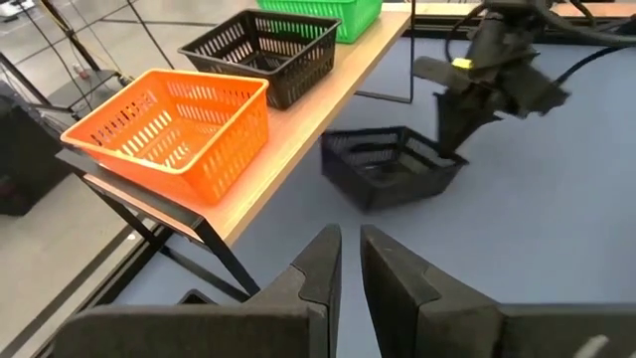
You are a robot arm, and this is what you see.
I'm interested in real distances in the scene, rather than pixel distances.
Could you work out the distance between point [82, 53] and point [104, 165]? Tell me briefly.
Approximately 326.4cm.
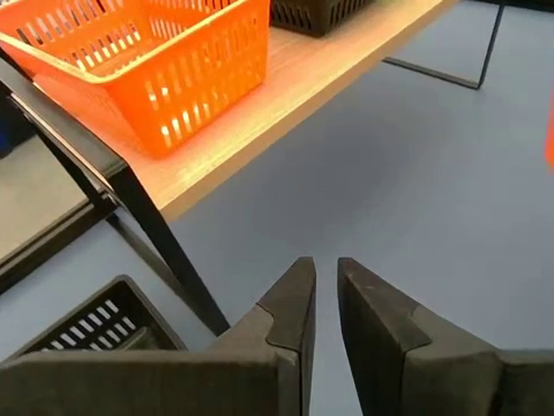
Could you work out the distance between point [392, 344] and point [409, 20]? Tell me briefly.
Approximately 27.6cm.
